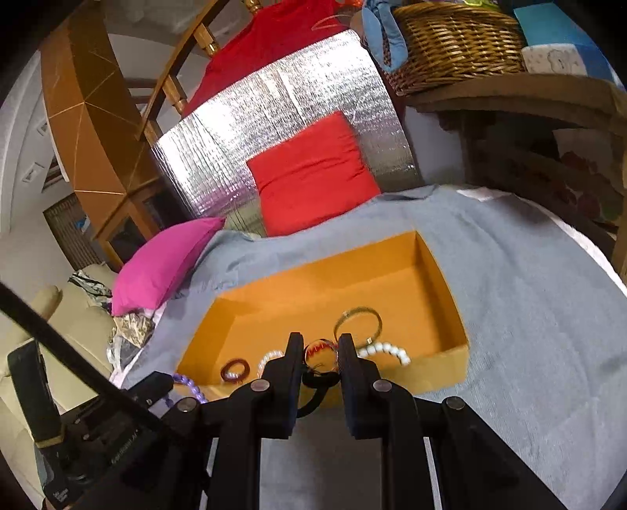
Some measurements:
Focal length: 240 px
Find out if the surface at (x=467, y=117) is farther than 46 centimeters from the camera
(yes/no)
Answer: yes
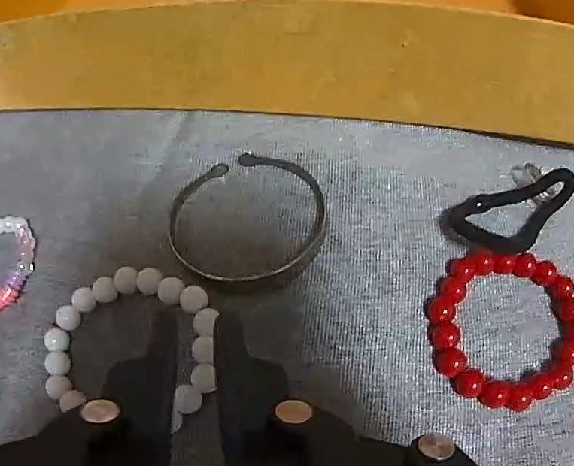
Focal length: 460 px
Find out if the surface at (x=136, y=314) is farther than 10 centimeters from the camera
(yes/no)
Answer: yes
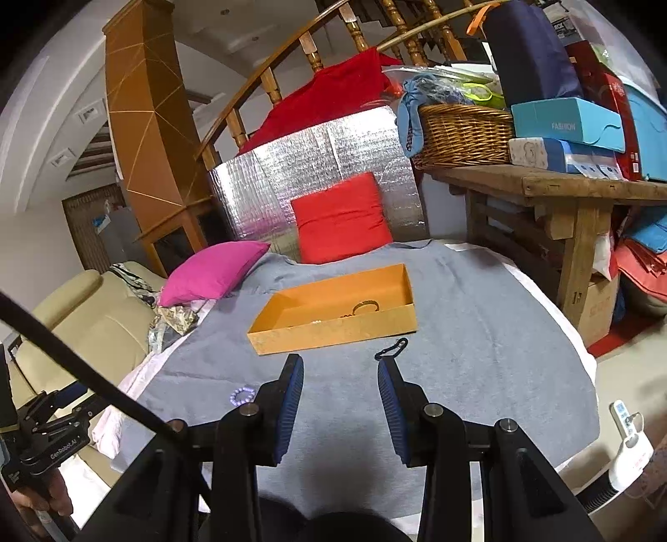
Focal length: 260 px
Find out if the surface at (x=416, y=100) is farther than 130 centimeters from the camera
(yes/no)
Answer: no
